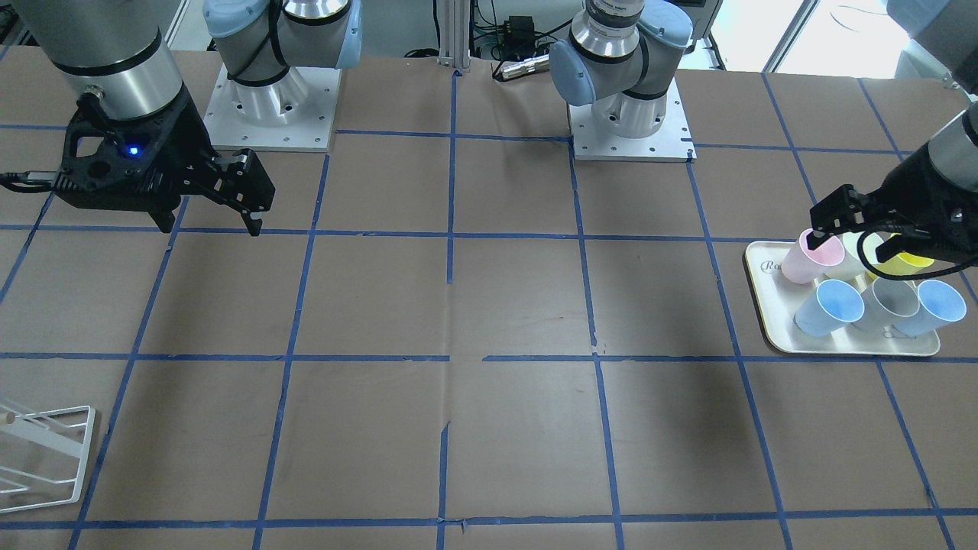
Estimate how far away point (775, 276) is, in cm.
95.1
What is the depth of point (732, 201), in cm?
103.9
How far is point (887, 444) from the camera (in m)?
0.819
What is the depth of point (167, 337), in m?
0.848
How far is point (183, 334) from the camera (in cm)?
85.2
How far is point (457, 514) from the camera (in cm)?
73.7
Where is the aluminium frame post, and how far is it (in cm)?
(454, 15), 109.0 cm
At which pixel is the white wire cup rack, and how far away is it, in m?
(43, 454), 0.744 m
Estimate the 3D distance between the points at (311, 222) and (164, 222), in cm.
42.4
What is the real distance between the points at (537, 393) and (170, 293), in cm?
63.2
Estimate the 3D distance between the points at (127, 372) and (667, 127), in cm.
107.6
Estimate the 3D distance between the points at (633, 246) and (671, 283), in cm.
9.5
